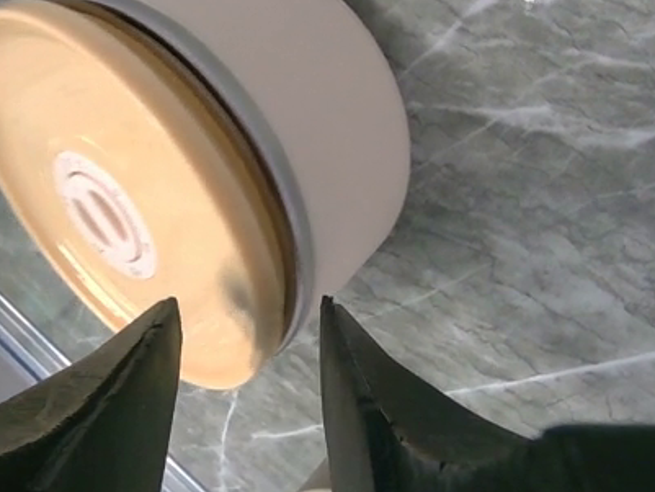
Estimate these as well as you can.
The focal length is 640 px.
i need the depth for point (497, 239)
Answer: 7.7 inches.
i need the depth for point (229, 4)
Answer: 5.9 inches.
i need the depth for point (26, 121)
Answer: 6.8 inches.
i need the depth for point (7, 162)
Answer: 7.5 inches.
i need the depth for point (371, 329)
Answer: 9.8 inches.
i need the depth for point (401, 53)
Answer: 7.1 inches.
